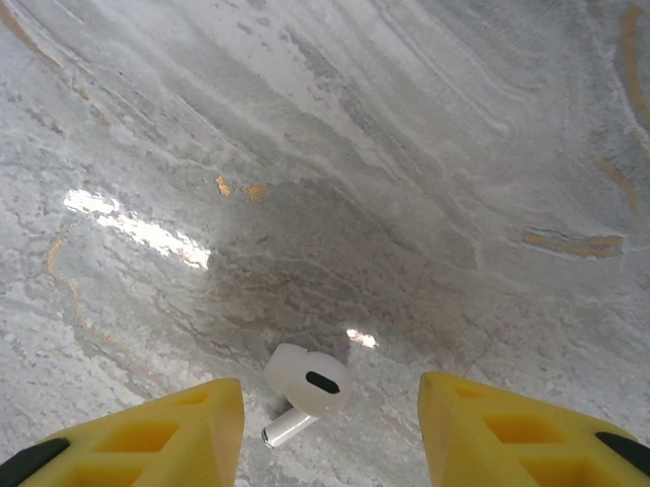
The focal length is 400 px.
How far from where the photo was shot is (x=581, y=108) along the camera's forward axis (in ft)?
0.28

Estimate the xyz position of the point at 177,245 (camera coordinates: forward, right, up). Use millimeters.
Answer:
(98, -37, -1)

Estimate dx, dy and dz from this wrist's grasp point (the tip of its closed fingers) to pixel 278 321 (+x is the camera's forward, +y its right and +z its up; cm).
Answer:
(1.1, -1.4, 1.5)

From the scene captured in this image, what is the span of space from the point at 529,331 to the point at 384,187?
0.179ft

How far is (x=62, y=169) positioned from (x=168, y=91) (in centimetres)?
3.3

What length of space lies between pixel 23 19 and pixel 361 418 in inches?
4.97

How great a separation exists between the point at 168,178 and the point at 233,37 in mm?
35

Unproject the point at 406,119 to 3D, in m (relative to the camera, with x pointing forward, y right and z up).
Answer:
(0.087, 0.018, 0.027)

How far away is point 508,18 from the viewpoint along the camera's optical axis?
0.08m

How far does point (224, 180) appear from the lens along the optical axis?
9.3 cm

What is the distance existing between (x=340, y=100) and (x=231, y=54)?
2.5 cm

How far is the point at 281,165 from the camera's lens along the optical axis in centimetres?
9.2

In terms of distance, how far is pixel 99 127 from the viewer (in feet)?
0.29

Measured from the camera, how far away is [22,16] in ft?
0.27

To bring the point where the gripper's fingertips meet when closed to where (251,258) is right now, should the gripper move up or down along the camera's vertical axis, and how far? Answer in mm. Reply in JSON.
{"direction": "up", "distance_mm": 32}

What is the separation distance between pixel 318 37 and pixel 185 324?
0.255 ft

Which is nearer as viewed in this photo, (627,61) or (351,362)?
(627,61)

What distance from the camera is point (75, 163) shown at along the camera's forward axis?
93mm

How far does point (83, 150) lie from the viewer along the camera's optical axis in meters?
0.09

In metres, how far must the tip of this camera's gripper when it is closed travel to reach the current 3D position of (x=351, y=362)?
0.01

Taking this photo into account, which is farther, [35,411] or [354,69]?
[35,411]

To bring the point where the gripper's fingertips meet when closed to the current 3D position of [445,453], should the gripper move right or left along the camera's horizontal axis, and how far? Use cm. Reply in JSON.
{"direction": "right", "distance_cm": 2.2}

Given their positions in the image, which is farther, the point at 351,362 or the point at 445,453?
the point at 351,362

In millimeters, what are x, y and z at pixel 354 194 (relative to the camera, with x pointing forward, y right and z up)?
(93, 7, 11)

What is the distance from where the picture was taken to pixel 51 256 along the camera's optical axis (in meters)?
0.10
